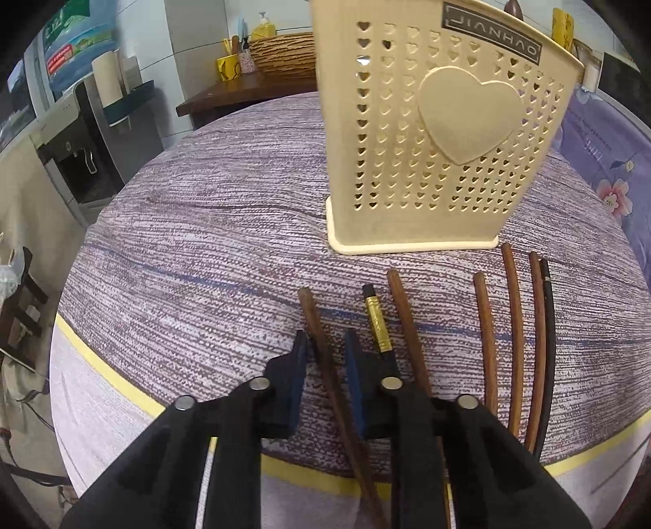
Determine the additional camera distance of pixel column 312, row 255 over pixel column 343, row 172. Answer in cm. 4.7 centimeters
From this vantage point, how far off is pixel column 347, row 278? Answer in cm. 15.0 centimeters
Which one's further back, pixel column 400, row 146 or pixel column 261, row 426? pixel column 400, row 146
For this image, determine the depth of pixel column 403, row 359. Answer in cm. 12.0 centimeters
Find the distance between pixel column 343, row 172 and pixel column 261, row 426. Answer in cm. 11.1 centimeters
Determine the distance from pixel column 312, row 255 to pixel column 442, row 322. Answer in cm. 9.0 centimeters
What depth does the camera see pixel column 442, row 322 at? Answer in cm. 12.9 centimeters
